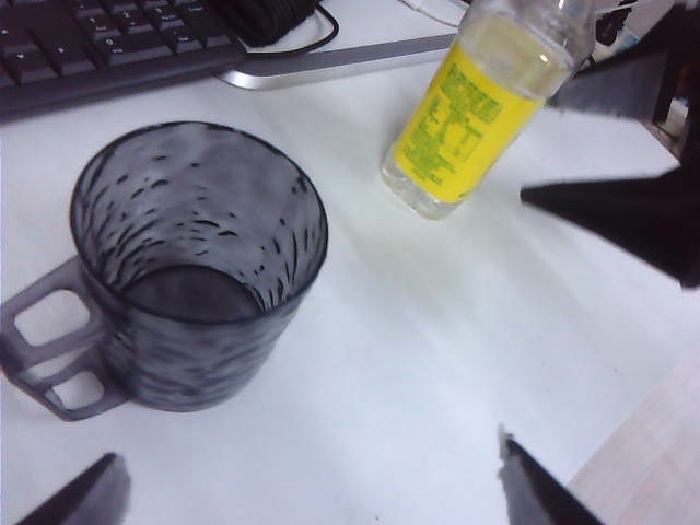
| jaw tip to the bottle at <516, 49> distance | 20.9 cm |
| jaws-to-black keyboard at <69, 51> translation | 14.3 cm to the left / 5.0 cm up / 21.3 cm forward |
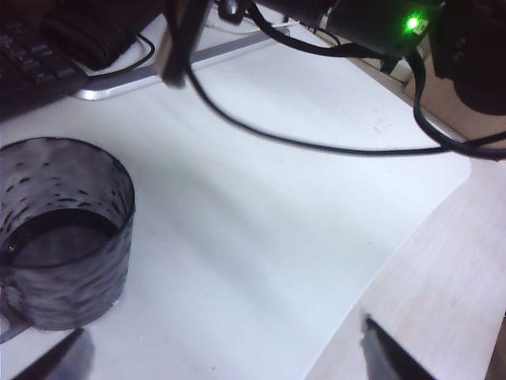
| jaw tip to the black keyboard at <37, 75> distance | 31.1 cm |
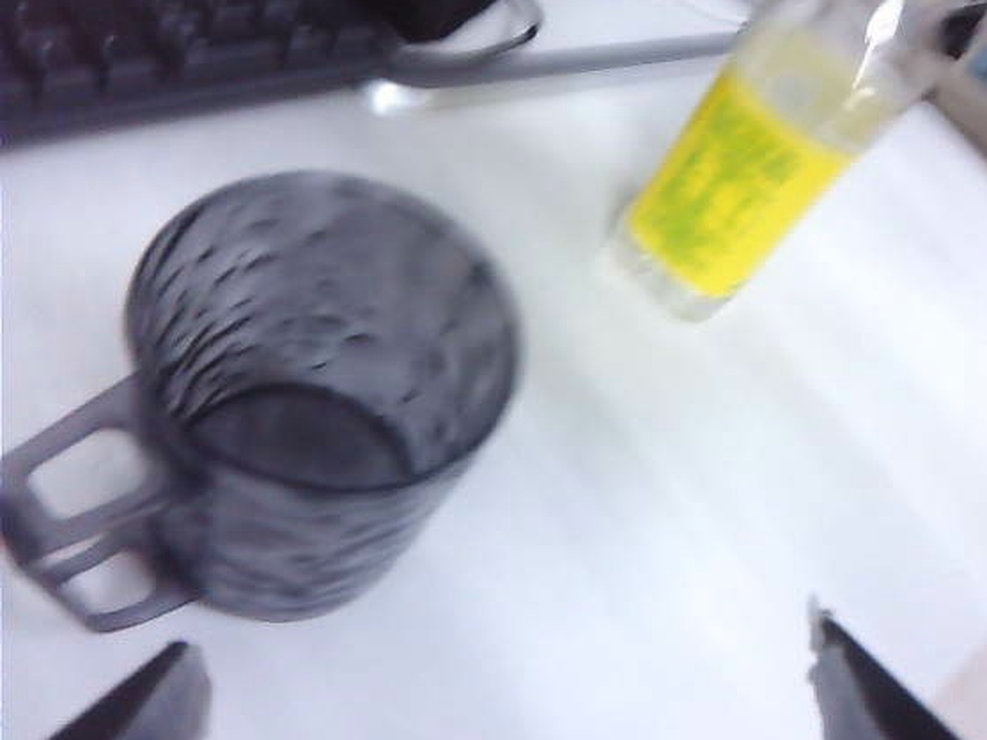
| jaw tip to the dark cup at <321, 331> distance | 16.1 cm |
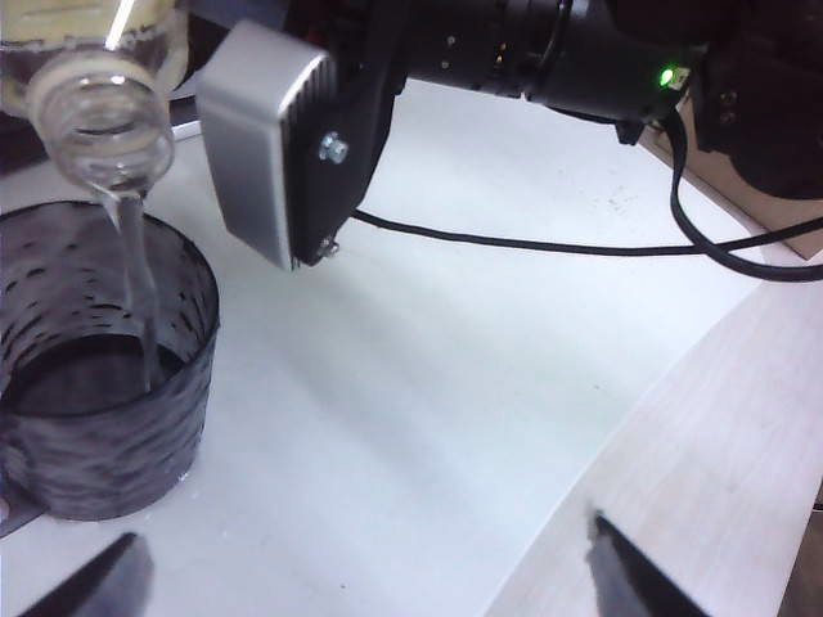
| jaw tip to the dark cup at <98, 463> distance | 13.1 cm |
